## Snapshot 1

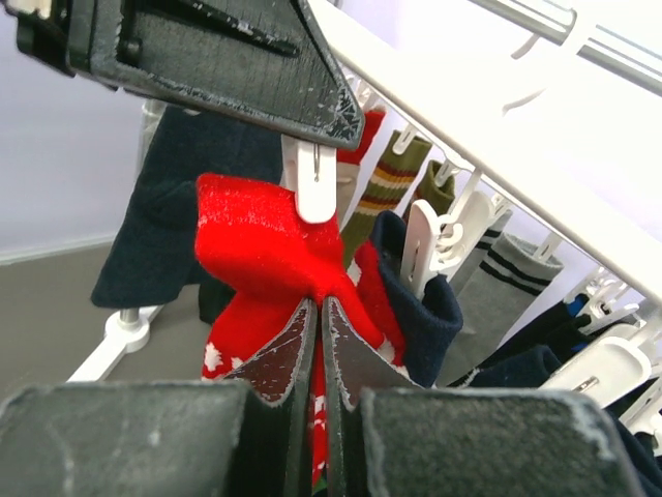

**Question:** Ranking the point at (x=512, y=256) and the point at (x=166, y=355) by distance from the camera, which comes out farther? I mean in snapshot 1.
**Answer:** I'd go with the point at (x=166, y=355).

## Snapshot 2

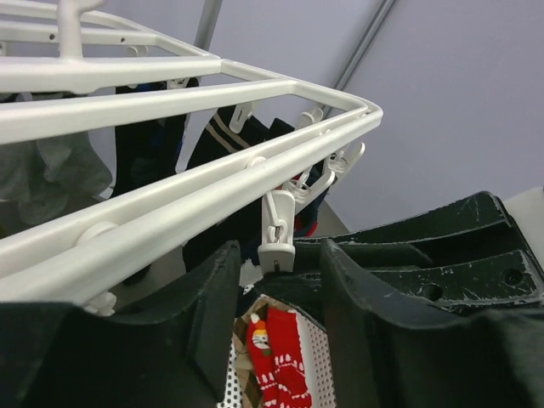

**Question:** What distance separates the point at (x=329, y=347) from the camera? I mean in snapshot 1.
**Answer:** About 3.9 inches from the camera.

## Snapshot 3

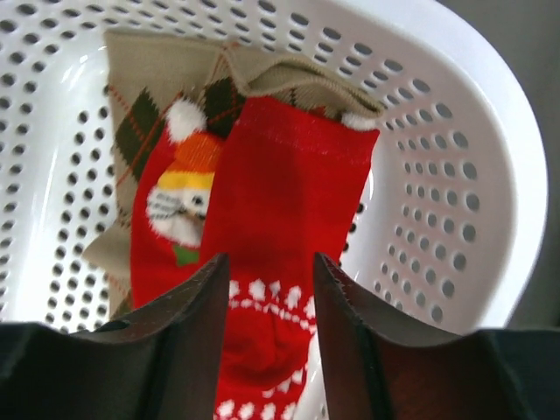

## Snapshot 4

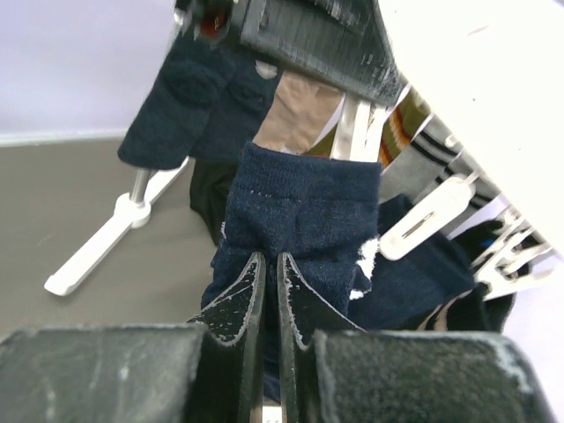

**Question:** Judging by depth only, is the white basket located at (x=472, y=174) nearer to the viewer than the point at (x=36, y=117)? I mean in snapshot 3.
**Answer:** yep

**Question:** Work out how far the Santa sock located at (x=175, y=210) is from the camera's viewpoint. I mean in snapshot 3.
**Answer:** 6.8 inches.

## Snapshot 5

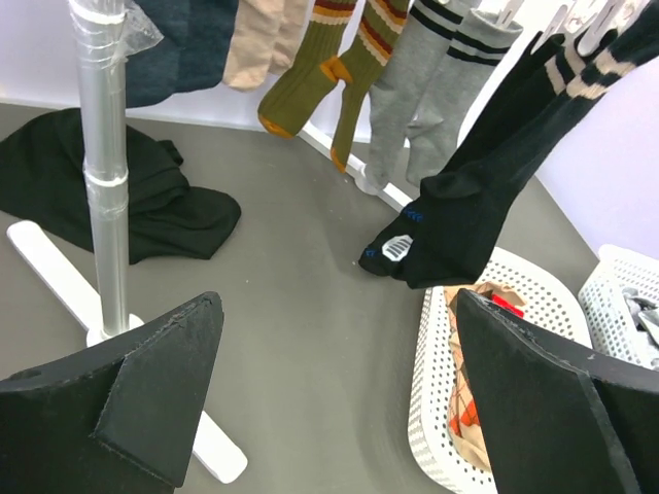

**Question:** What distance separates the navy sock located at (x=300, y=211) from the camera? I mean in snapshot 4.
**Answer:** Depth: 5.6 inches.

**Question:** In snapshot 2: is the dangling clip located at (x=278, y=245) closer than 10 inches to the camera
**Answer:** yep

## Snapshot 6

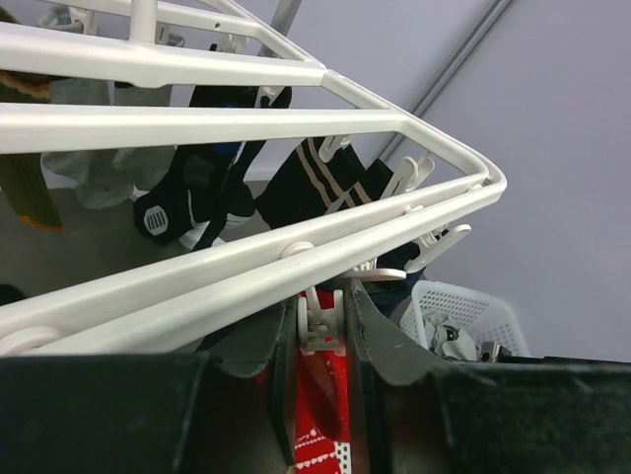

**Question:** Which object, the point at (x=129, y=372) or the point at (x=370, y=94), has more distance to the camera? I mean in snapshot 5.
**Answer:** The point at (x=370, y=94) is the more distant one.

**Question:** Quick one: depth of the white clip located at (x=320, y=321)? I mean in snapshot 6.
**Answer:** Around 5.3 inches.

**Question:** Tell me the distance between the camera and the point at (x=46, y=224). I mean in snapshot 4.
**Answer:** Depth: 20.8 inches.

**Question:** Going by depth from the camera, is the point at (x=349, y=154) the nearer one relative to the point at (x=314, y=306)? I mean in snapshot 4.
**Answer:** nope

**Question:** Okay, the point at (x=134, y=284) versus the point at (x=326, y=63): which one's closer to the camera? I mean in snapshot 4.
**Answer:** The nearer one is the point at (x=326, y=63).

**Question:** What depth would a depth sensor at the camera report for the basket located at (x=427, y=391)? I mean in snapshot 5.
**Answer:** 19.0 inches, roughly.

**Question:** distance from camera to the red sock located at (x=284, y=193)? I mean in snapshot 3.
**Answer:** Roughly 6.7 inches.

